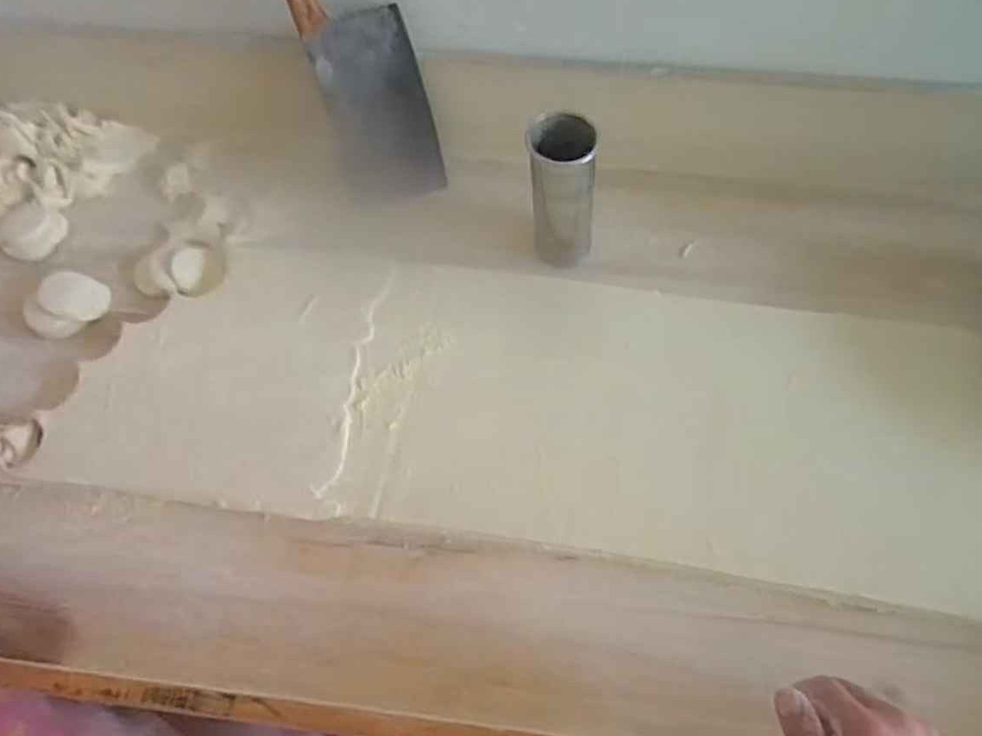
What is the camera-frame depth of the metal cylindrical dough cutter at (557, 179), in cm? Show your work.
Edges: (560, 112), (560, 266)
Actual span parallel to the image plane ≈ 15.9 cm
Apparent span = 266 - 112 = 154 px
Focal length ≈ 670 px
Depth = focal length * actual span / apparent span = 670 * 15.9 / 154 = 69.2 cm
